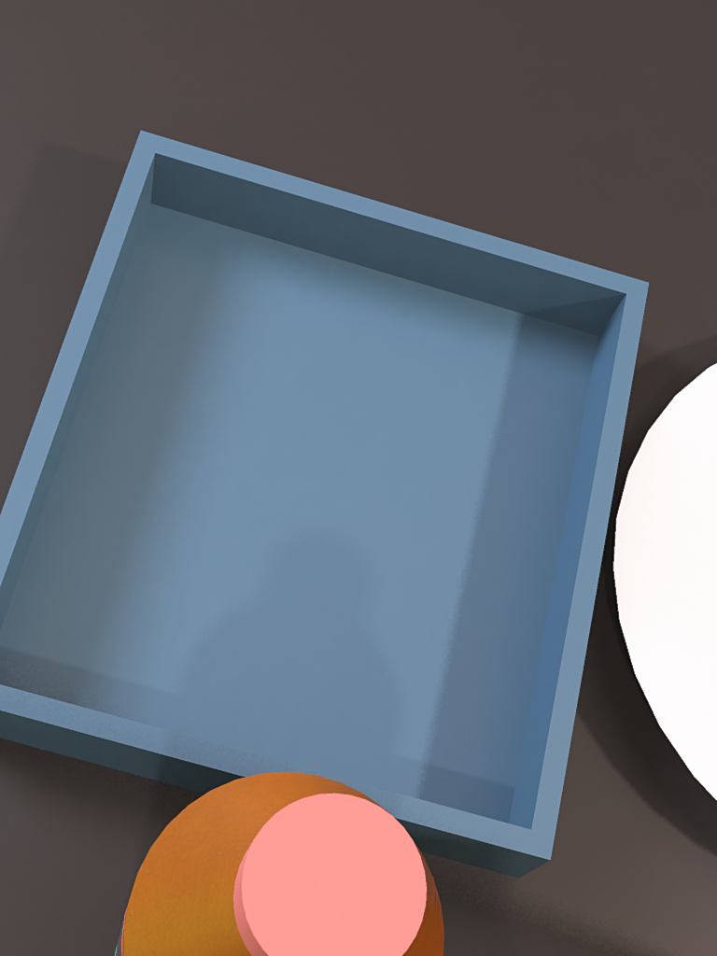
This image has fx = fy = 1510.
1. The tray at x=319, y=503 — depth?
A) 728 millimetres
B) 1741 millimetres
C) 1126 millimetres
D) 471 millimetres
D)
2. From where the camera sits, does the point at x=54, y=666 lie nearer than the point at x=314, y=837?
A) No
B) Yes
A)
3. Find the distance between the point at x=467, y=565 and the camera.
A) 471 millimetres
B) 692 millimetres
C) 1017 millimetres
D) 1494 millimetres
A)
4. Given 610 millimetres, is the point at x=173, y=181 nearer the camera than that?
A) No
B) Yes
B)
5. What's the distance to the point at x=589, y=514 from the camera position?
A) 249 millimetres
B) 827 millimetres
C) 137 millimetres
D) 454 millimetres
D)
